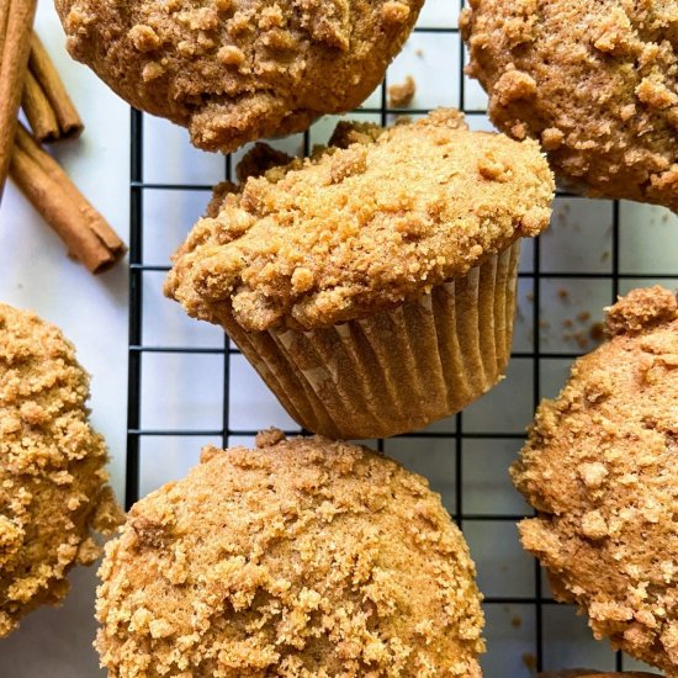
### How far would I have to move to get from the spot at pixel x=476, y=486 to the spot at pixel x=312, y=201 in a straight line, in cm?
10.4 cm

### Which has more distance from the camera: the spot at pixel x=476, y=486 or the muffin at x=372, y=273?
the spot at pixel x=476, y=486

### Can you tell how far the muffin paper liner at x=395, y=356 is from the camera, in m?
0.227 m

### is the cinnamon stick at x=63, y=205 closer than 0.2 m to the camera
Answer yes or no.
no

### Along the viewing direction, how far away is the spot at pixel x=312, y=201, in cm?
21.6 cm

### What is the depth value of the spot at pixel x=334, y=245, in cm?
20.9 cm

